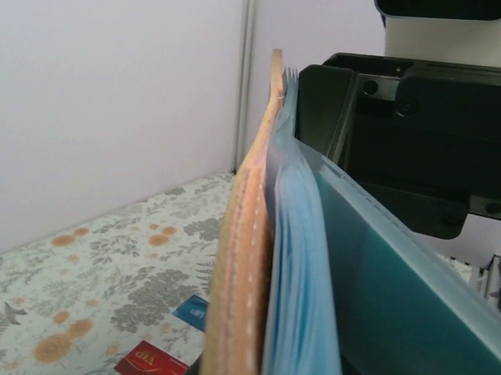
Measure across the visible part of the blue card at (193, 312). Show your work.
Real size ≈ 4.7 cm
Opposite edges: (188, 323), (202, 298)
Apparent size = √((202 - 188)² + (323 - 298)²) = 29 px
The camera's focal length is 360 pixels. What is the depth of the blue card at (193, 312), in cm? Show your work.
Depth = focal length × real size / apparent size = 360 × 4.7 / 29 = 58.3 cm
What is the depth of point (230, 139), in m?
1.08
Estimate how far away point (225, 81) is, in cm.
98.2
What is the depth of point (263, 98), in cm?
102.1
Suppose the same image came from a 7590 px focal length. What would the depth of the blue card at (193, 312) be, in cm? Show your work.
Depth = focal length × real size / apparent size = 7590 × 4.7 / 29 = 1230.1 cm
